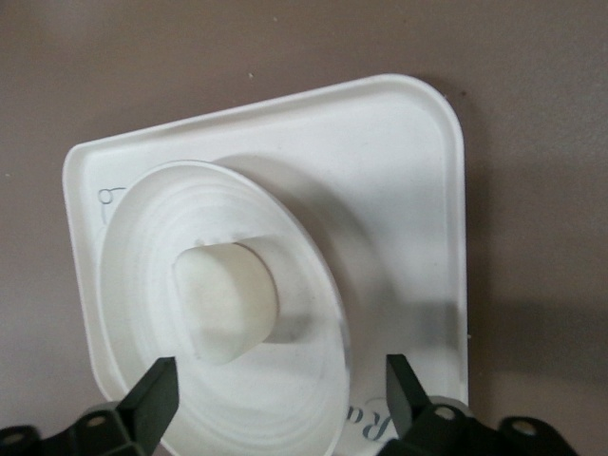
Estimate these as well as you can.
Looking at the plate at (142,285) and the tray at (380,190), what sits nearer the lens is the tray.
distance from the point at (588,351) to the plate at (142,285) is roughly 10.5 inches
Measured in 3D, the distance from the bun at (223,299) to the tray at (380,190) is 3.7 inches.
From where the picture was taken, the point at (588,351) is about 5.7 inches away.
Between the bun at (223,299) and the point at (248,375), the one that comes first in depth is the bun at (223,299).
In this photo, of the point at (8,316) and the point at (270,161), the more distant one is the point at (8,316).
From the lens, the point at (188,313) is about 7.5 inches away.
